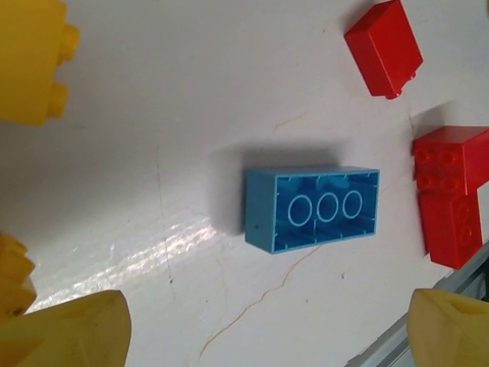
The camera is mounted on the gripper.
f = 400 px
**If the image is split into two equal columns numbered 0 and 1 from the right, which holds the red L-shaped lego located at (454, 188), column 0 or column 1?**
Column 0.

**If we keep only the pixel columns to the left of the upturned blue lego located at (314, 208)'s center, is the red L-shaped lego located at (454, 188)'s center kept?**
No.

